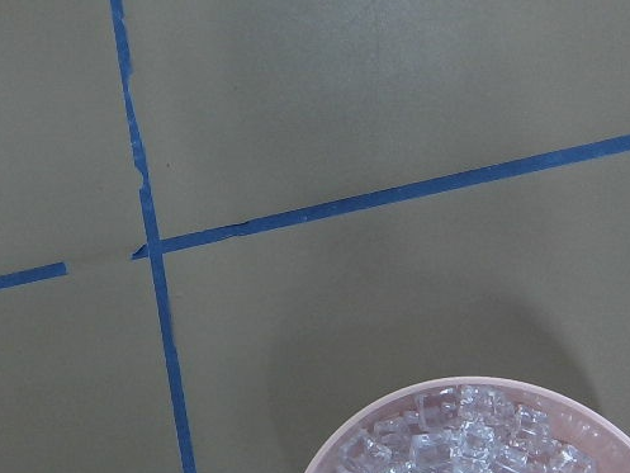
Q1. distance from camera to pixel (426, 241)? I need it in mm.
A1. Approx. 395 mm.

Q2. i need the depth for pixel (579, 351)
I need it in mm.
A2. Approx. 373 mm.

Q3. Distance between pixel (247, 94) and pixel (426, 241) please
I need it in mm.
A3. Approx. 166 mm.

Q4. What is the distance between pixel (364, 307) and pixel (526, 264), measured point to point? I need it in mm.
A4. Approx. 110 mm.

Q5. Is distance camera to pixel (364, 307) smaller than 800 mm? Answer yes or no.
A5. Yes.

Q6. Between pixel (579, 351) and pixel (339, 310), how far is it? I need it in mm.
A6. Approx. 157 mm.

